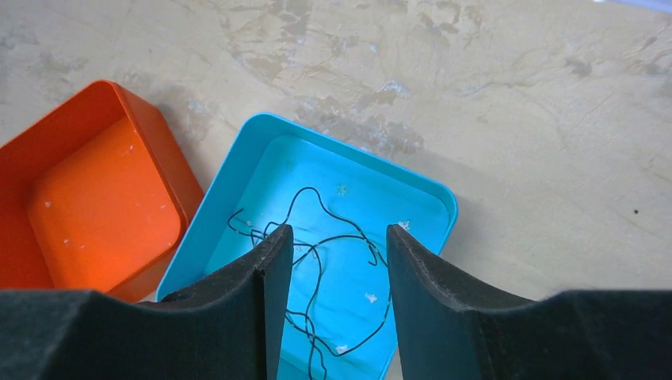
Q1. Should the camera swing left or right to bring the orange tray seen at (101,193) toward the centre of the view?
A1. left

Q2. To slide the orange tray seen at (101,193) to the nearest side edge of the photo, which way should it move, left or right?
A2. left

